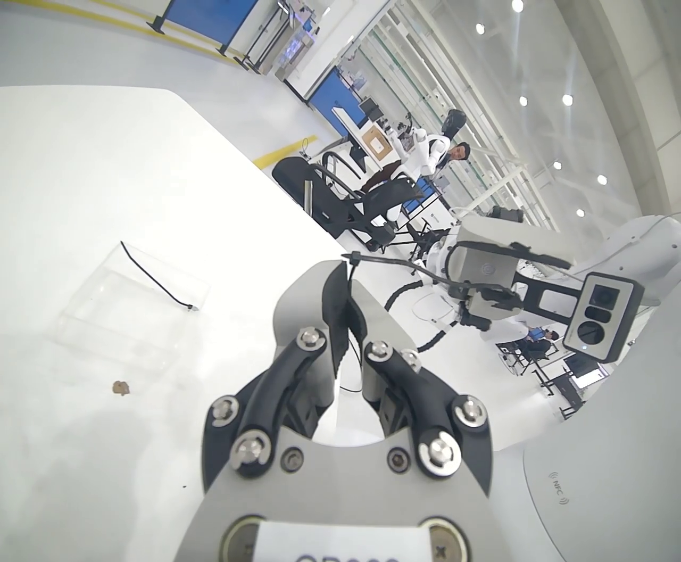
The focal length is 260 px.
**Question:** Please tell me the depth of the tabletop seen at [105, 158] as seen from the camera. Measure in m.
**Answer:** The image puts the tabletop seen at [105, 158] at a depth of 0.32 metres.

**Question:** The small brown scrap seen at [122, 389] further away than point [472, 366]?
**Answer:** nope

**Question:** what depth is point [381, 43] at
Measure in m.
**Answer:** The camera sees point [381, 43] at a depth of 4.61 metres.

**Question:** How far into the scene is point [303, 453], counting from the camera (m)?
**Answer:** From the viewpoint of this photo, point [303, 453] is 0.06 metres away.

**Question:** Tell me the distance between the small brown scrap seen at [122, 389] and the tabletop seen at [105, 158]. Measure in m.
**Answer:** Measured in 3D, the distance from the small brown scrap seen at [122, 389] to the tabletop seen at [105, 158] is 0.31 metres.

**Question:** Which is farther out, point [617, 408] or point [555, 169]?
**Answer:** In terms of distance to the camera, between point [617, 408] and point [555, 169] the larger belongs to point [555, 169].

